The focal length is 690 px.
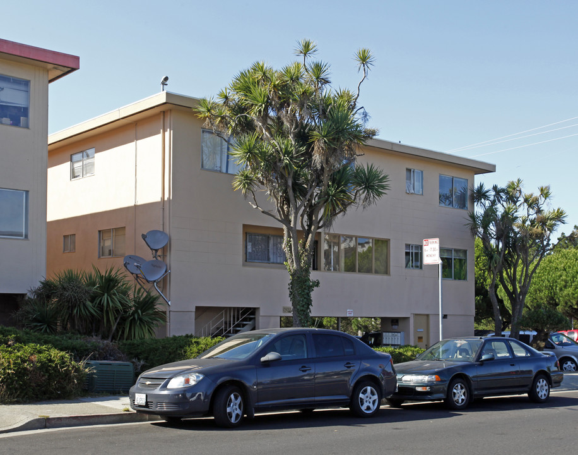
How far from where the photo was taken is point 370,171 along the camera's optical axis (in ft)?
60.5

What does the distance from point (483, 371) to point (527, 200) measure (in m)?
15.6

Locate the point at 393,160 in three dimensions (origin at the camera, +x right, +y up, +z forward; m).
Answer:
(3.95, 2.52, 26.25)

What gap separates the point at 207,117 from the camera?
62.7 ft

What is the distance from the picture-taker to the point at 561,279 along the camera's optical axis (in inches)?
1551

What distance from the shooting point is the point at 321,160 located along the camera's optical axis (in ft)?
57.5

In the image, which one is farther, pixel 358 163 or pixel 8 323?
pixel 358 163

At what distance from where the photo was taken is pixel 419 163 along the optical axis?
27.2 metres

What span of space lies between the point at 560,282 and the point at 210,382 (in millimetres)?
33955

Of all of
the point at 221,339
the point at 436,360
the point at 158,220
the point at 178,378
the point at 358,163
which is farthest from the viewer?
the point at 358,163

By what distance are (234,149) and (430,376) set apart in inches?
320

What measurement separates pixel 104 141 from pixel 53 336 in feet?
32.9

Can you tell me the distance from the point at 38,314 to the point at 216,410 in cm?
826

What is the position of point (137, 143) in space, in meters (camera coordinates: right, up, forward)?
(-4.67, 2.60, 21.44)

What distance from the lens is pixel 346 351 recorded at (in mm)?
11609

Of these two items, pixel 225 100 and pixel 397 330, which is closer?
pixel 225 100

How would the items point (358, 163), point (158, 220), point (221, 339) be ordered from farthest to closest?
point (358, 163), point (158, 220), point (221, 339)

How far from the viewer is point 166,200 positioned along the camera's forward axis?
66.5 feet

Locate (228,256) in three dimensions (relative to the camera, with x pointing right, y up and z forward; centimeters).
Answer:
(-185, -90, 2131)

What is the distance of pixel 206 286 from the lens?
20672mm

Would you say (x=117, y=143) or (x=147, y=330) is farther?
(x=117, y=143)

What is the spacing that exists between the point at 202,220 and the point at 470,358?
981 cm

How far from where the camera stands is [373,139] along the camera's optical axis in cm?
2506
